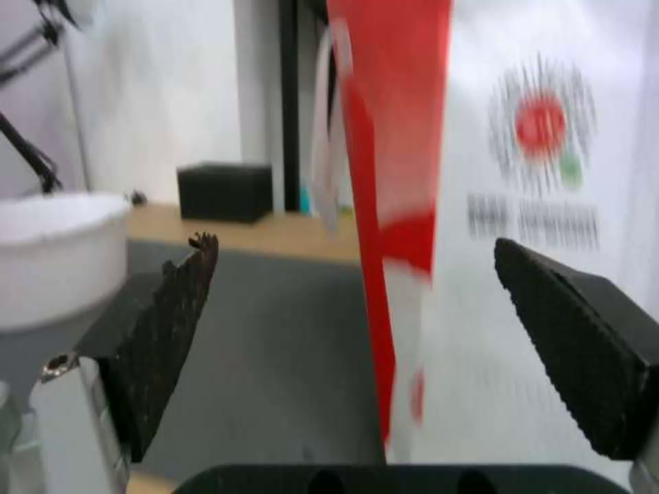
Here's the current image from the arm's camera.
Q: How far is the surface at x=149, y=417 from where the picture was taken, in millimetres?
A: 82 mm.
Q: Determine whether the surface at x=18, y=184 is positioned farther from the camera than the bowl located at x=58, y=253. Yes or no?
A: Yes.
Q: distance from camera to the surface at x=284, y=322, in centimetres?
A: 43.7 cm.
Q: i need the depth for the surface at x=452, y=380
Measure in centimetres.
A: 19.8 cm.
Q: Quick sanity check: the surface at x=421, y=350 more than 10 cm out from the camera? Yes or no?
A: Yes.
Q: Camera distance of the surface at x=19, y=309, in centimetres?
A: 40.5 cm.
